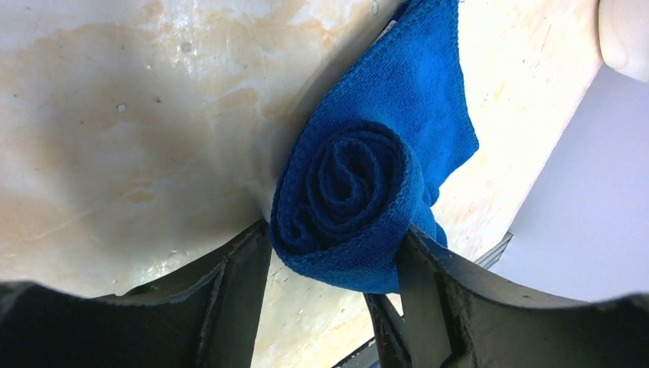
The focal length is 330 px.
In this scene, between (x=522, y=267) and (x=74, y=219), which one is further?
(x=522, y=267)

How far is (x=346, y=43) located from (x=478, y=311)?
0.110 m

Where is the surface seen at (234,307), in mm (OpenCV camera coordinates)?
(-27, 34, 92)

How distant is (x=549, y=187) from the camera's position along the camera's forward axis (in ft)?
2.251

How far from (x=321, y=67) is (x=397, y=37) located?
0.120 ft

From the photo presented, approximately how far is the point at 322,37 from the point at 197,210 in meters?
0.079

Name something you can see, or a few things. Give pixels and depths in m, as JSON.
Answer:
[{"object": "blue towel", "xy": [348, 192], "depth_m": 0.135}]

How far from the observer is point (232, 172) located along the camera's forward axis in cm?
12.4

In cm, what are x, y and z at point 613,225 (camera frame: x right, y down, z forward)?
(54.2, 7.9, 62.4)

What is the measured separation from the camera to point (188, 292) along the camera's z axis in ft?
0.226

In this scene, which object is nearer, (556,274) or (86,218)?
(86,218)

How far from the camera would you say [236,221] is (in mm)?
137

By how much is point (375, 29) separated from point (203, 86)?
0.080m

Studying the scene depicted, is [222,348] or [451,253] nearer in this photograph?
[222,348]

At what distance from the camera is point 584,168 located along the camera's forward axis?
0.641m

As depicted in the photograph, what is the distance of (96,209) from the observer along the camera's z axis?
0.315 feet

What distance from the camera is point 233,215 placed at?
0.441ft

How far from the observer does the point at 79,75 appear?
3.10 inches
